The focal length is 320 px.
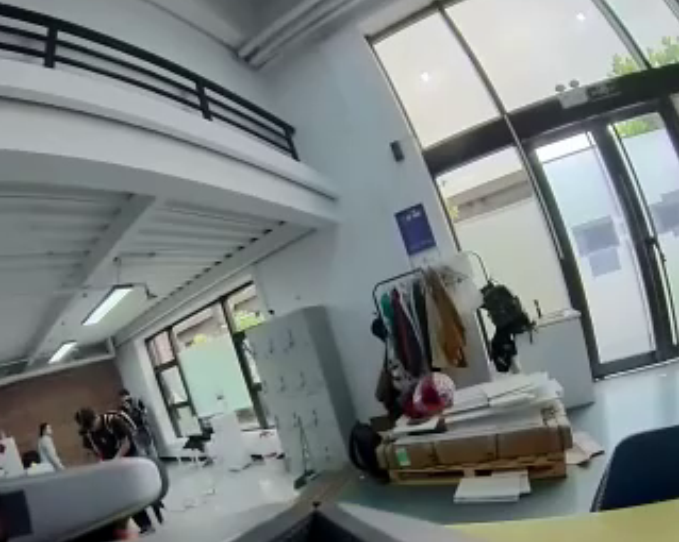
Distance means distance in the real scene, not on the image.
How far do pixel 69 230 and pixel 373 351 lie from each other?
304.6 centimetres

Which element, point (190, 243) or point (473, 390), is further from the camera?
point (190, 243)

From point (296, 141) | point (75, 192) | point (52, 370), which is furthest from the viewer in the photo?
point (52, 370)

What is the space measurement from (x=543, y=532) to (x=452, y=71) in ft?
13.455

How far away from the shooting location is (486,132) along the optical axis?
3.177 m

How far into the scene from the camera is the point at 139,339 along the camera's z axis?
17.526 feet

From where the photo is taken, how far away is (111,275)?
3.052 m

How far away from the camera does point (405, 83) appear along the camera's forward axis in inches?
142.65

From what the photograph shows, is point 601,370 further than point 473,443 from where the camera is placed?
Yes

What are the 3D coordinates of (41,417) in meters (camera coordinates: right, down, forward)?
(-5.497, 2.352, 4.099)

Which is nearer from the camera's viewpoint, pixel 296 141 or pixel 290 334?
pixel 290 334

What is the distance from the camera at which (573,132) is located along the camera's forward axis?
2.803m

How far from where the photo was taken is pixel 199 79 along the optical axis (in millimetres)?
2654

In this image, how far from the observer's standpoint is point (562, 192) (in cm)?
287.0

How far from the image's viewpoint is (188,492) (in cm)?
326.2

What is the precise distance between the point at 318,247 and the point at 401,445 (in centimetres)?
235.2

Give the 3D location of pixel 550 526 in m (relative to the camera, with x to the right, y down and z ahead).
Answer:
(0.410, 0.447, 0.418)

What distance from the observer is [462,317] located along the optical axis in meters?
2.688

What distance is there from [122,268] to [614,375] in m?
5.169

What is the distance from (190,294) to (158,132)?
10.478ft

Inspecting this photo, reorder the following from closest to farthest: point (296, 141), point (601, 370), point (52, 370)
point (601, 370) < point (296, 141) < point (52, 370)

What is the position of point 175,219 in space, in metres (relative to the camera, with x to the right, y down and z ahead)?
(-1.483, -0.518, 2.814)

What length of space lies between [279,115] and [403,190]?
1935mm
